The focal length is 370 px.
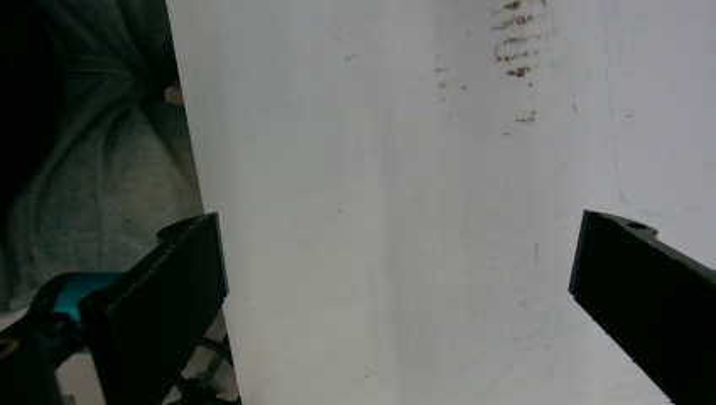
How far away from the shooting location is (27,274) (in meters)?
0.322

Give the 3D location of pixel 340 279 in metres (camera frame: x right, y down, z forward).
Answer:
(-0.013, 0.058, 0.274)

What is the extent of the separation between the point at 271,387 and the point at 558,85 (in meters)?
0.309

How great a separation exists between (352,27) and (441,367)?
25.8cm

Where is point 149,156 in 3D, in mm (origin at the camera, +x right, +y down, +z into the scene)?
(-188, -41, 331)

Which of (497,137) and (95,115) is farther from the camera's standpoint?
(95,115)

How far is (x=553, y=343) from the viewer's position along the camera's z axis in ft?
0.904

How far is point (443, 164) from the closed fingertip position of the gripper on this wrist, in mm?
164

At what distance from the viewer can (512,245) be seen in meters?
0.269

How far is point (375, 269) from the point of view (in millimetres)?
273

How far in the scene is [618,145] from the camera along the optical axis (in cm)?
26.0

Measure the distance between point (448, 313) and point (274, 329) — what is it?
5.21 inches

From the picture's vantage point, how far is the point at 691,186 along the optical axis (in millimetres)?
262

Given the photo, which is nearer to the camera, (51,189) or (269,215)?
(269,215)

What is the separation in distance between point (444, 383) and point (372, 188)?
6.32 inches

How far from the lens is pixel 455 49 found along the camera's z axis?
10.05 inches

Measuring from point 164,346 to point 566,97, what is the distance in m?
0.281

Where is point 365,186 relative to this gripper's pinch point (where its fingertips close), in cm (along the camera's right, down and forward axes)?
(-0.3, -1.8, 15.5)

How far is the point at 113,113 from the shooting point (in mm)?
355

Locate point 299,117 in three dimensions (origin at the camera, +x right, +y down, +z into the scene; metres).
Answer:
(-0.041, -0.061, 0.263)

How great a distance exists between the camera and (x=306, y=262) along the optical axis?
274mm

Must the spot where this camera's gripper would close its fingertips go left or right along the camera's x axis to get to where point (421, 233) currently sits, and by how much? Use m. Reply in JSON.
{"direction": "right", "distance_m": 0.038}

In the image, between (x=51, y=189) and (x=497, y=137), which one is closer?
(x=497, y=137)

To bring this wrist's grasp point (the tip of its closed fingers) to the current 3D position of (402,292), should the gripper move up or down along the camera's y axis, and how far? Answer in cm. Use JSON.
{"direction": "down", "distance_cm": 6.2}

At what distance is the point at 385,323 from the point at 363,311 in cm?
1.9
